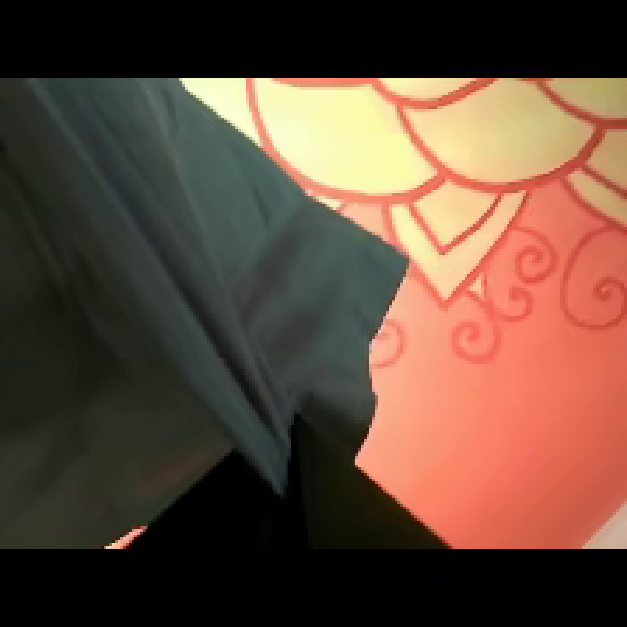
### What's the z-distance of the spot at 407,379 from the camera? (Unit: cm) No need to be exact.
34 cm

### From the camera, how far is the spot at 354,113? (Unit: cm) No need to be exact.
32 cm

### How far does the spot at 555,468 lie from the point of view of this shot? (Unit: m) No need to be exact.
0.36 m

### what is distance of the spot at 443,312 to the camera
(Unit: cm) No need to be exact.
34 cm

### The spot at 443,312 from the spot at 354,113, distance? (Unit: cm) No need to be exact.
11 cm

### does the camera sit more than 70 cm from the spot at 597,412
no

